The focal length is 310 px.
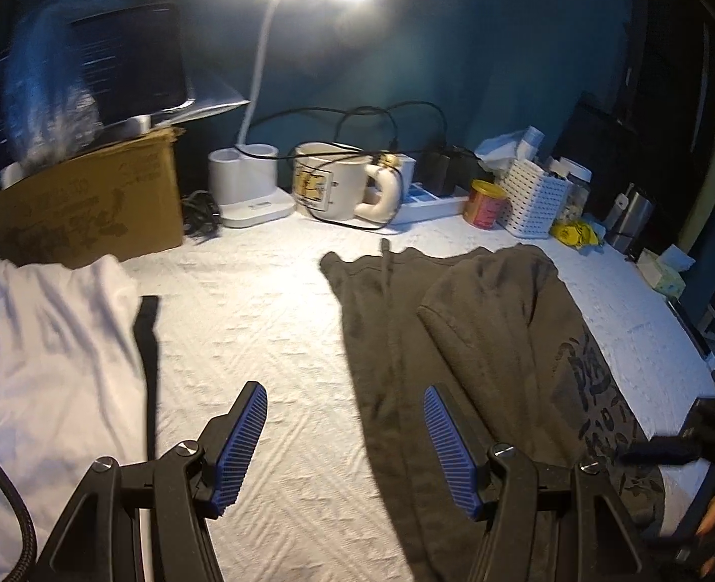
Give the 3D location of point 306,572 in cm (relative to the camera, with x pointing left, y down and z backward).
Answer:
(2.5, 14.5, -10.9)

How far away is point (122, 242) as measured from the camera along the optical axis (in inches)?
9.38

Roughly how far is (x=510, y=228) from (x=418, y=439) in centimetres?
39.2

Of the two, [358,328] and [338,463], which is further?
[358,328]

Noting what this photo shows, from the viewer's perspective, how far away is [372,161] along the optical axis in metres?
0.358

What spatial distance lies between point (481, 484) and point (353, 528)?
0.114 m

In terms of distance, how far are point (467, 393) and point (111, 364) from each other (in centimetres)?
25.2

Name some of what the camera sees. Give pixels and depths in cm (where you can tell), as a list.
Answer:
- white garment (37, 355)
- cardboard box (72, 214)
- dark olive garment (500, 330): 23.6 cm
- white basket (535, 204): 40.6 cm
- red can (487, 204): 41.6 cm
- black strip (148, 340): 19.1 cm

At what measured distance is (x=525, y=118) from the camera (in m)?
0.381

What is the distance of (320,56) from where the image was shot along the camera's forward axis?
0.958 feet

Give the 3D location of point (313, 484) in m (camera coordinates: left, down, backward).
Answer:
(0.025, 0.110, -0.150)

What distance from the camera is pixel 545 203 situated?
410mm

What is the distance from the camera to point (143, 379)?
16.3 cm

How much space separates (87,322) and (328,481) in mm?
203

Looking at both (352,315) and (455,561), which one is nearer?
(455,561)

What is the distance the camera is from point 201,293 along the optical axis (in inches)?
9.66

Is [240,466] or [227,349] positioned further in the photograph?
[227,349]

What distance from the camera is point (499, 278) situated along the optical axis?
28.7cm
